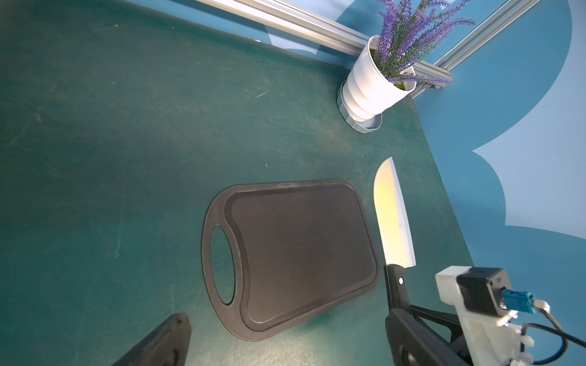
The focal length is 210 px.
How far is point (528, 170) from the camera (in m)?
0.474
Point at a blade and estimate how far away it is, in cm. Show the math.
Location: (389, 205)
Edge pixels: (377, 216), (406, 211)
Apparent size = √((406 - 377)² + (216 - 211)²) = 29 px
Physical size ≈ 3.9 cm
Distance from the camera = focal length × physical size / apparent size = 210 × 3.9 / 29 = 28.2 cm
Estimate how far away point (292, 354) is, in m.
0.281
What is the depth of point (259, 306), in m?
0.277
